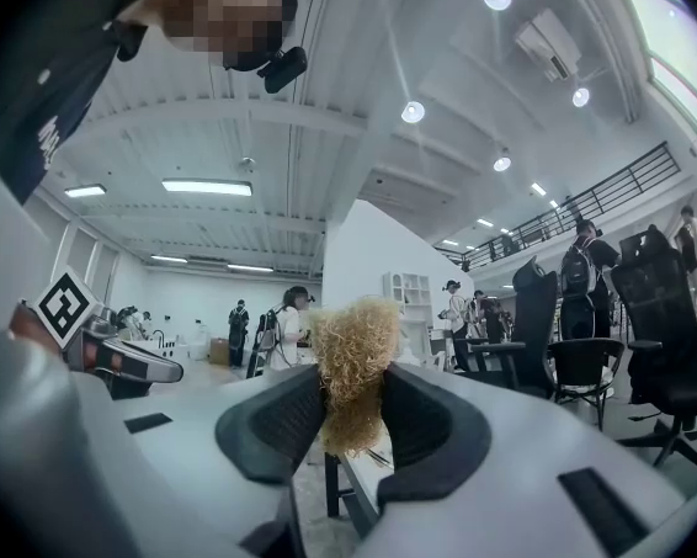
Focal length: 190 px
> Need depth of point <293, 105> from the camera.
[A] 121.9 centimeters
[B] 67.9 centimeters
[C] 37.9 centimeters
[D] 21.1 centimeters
A
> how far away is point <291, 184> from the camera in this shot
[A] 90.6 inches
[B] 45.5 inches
A
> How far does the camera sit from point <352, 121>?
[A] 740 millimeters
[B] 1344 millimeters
B
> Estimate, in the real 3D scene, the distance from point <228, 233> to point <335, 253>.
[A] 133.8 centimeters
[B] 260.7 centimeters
B
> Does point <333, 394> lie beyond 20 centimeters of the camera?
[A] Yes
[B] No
B
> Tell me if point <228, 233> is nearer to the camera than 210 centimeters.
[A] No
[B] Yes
A
